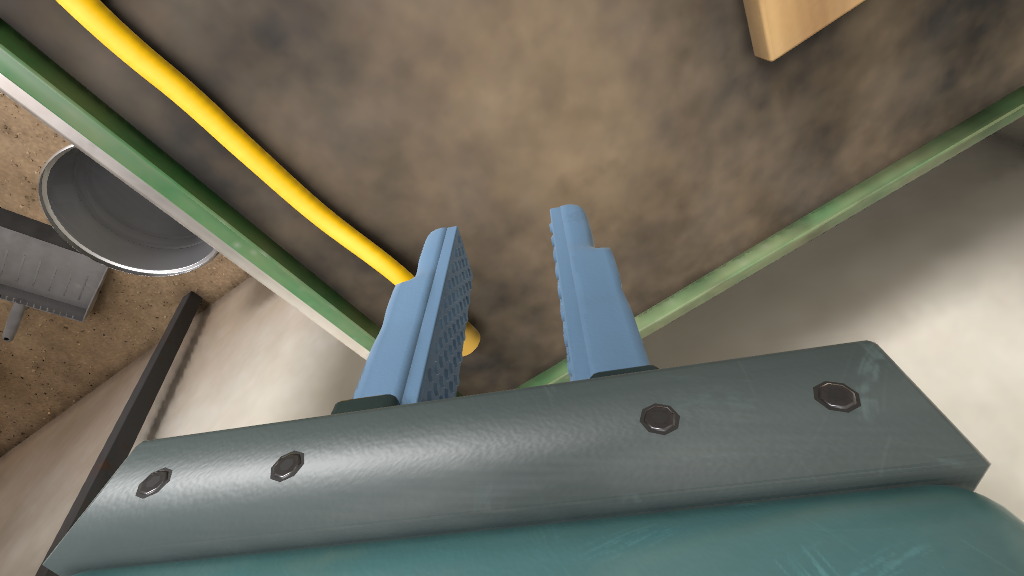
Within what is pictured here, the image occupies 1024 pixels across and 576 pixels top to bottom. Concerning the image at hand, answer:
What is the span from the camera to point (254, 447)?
6.9 centimetres

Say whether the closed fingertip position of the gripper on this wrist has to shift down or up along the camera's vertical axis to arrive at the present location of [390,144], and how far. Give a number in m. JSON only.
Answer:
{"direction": "up", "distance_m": 0.044}

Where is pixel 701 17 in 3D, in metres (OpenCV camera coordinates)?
(0.076, -0.109, 0.188)

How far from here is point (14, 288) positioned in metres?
1.13

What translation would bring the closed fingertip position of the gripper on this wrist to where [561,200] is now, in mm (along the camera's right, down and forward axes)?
(24, -27, 72)

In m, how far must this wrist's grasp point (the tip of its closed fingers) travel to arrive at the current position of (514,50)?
0.08

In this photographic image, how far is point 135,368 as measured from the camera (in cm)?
128.3

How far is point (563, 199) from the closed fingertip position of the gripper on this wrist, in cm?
8.1

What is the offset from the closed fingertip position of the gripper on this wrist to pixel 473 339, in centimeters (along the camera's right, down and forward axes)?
(-1.9, 4.1, 9.3)

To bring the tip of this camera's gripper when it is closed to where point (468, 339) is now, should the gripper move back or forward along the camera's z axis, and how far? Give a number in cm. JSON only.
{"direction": "forward", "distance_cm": 9.0}

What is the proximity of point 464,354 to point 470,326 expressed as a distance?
0.050 feet

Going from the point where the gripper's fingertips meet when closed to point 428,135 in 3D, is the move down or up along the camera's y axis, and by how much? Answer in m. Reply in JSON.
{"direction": "up", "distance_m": 0.048}

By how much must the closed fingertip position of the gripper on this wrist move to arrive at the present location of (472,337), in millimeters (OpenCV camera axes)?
(-20, 40, 92)

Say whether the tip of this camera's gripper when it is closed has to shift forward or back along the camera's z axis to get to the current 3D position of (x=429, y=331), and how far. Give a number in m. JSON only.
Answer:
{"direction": "back", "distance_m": 0.047}

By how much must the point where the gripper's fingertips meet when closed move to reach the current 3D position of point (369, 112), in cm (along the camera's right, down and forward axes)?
(-5.4, -5.3, 2.9)

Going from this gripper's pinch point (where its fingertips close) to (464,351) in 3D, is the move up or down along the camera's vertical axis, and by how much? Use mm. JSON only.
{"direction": "down", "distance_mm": 48}

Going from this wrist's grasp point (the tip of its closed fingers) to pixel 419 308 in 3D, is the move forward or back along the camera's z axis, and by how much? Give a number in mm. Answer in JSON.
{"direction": "back", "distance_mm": 40}

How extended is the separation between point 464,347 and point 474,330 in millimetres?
11

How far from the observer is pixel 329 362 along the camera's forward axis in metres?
0.77
